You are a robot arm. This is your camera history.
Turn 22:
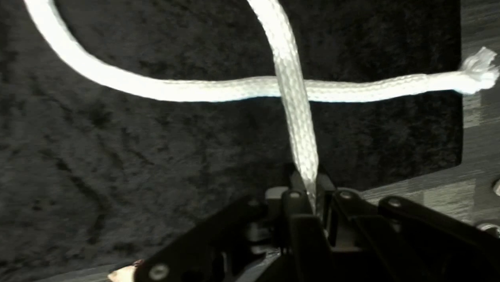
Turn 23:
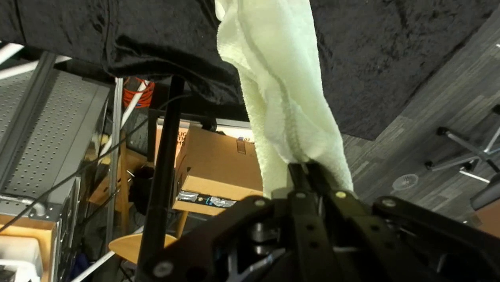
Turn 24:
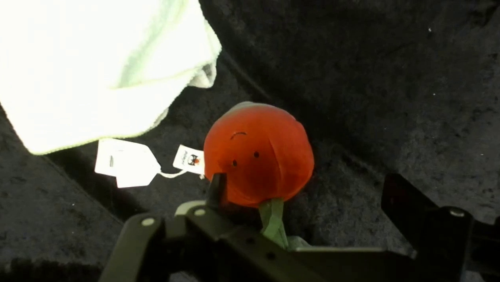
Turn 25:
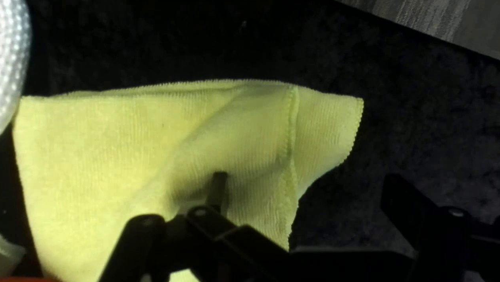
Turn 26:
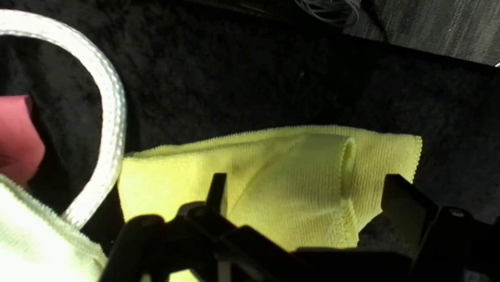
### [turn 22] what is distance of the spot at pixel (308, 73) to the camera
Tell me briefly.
The camera is 8.0 in from the spot at pixel (308, 73).

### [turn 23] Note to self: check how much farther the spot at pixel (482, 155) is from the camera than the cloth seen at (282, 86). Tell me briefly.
It's 72.3 in deeper.

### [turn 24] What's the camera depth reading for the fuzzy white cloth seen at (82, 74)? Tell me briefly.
About 7.0 in from the camera.

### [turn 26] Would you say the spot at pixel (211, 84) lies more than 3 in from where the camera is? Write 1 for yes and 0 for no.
1

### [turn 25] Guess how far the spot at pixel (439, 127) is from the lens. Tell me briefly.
About 7.9 in.

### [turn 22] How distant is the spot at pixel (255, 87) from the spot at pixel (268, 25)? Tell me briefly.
About 2.1 in apart.

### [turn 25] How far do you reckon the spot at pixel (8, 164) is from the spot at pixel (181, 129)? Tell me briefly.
Estimated: 4.1 in.

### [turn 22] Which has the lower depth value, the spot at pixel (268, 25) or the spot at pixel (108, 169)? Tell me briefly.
The spot at pixel (268, 25) sits closer.

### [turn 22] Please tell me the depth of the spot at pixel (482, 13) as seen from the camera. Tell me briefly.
It's about 7.5 in away.

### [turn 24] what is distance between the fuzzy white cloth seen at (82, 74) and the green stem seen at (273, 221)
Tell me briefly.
About 6.0 in apart.

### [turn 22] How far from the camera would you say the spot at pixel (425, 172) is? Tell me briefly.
I'd estimate 9.1 in.

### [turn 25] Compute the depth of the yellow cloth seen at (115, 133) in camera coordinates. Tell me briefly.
I'd estimate 6.2 in.

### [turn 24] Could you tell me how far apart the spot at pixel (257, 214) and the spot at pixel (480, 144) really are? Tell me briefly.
8.2 in or so.

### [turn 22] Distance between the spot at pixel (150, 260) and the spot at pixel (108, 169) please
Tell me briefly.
Roughly 6.4 in.

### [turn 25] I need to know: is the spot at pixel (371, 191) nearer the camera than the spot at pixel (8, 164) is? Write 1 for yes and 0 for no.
0

